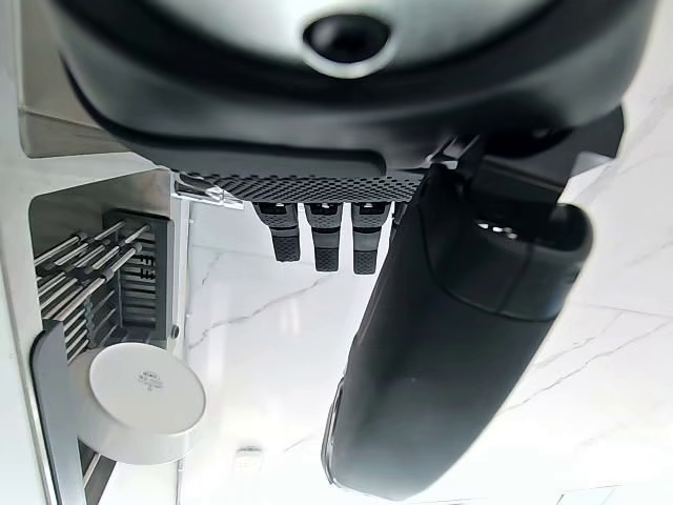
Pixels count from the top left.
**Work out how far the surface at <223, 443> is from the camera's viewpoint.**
873 mm

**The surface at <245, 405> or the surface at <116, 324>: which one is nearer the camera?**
the surface at <116, 324>

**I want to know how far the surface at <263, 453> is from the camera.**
924 mm

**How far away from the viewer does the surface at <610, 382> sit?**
896 mm

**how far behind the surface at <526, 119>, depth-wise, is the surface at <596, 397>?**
863 mm

